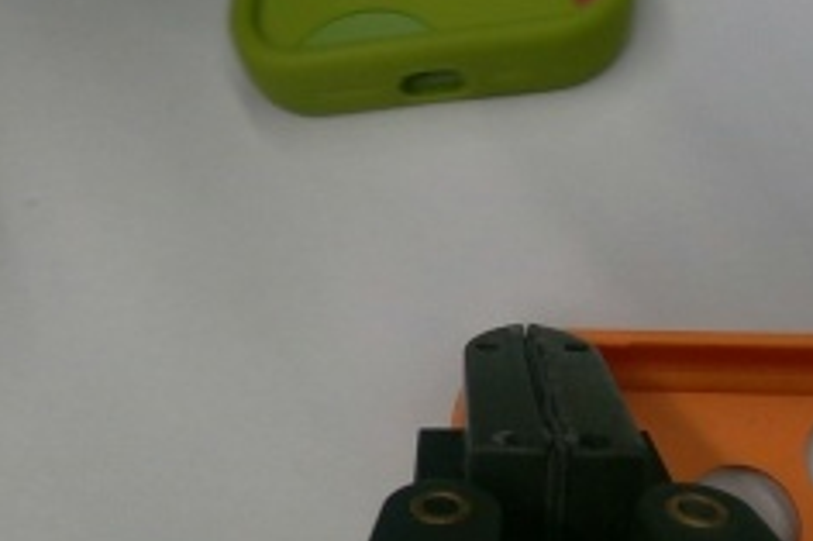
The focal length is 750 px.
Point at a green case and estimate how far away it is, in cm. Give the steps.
Position in the image: (397, 12)
Edges: (232, 15), (628, 15)
Span in the image = 628 − 232 = 396 px
Real span ≈ 7.3 cm
Distance = focal length × real span ÷ span in the image = 750 × 7.3 ÷ 396 = 13.8 cm
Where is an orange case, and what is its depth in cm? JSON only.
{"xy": [732, 394], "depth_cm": 9.8}
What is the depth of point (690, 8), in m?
0.141
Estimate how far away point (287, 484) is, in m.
0.122
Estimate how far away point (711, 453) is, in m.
0.096
